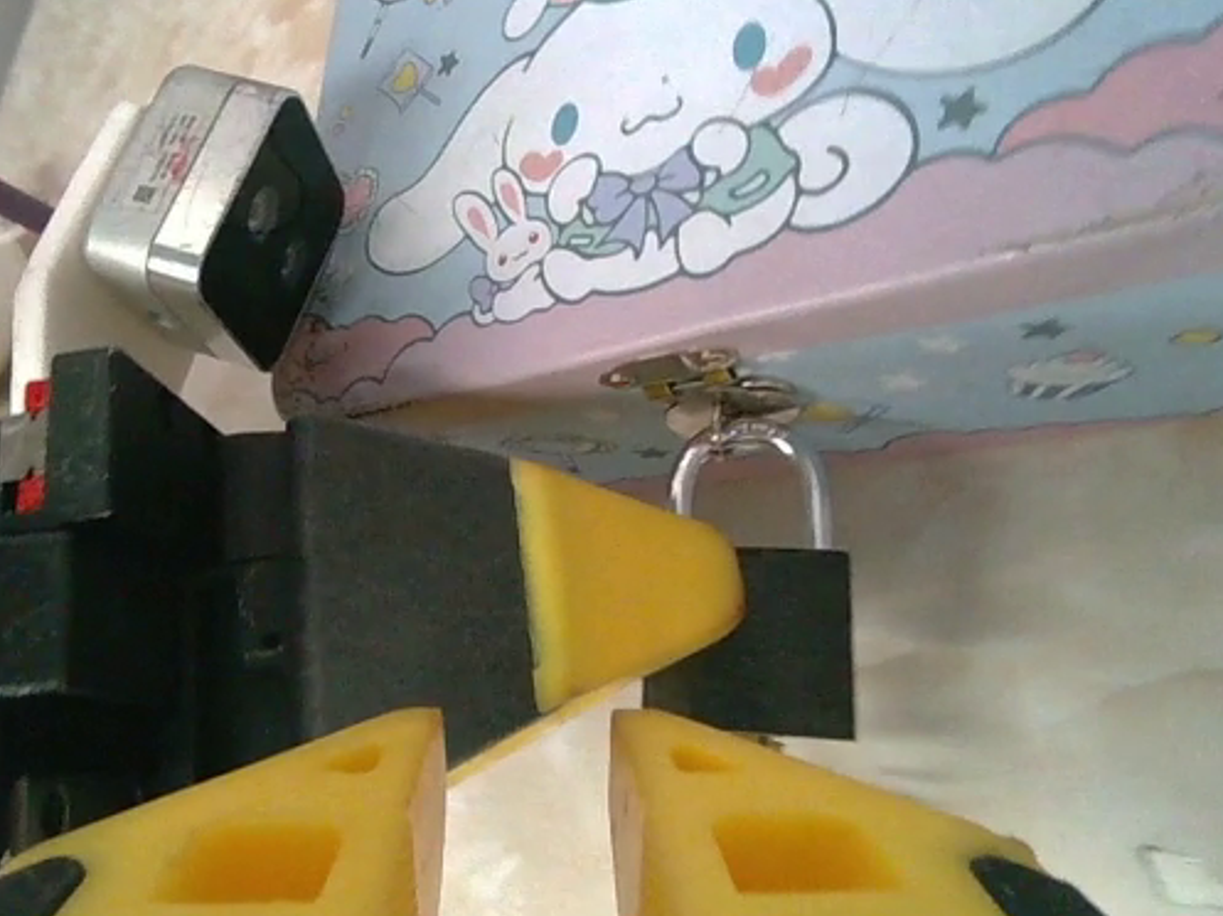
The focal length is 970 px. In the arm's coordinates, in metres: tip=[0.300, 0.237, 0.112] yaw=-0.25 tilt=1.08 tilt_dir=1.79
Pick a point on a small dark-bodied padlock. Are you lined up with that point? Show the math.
Small dark-bodied padlock: at (781, 675)
Spot straight below the gripper: (724, 780)
Error right in the image: about -0.003 m
Error up in the image: about 0.017 m
Image right, in the arm's axes = (cos(yaw), sin(yaw)) = (cos(-0.25), sin(-0.25)) = (0.969, -0.247)
Image up, in the arm's axes = (-sin(yaw), cos(yaw)) = (0.247, 0.969)
Move = error right * image right + error up * image up = -0.003 * (0.969, -0.247) + 0.017 * (0.247, 0.969) = (0.001, 0.017) m
Goal = tip + move = (0.300, 0.237) + (0.001, 0.017) = (0.301, 0.254) m
Length of the move = sqrt(0.001^2 + 0.017^2) = 0.017 m
Lined up (within 0.02 m)? 0.017 < 0.02, so yes
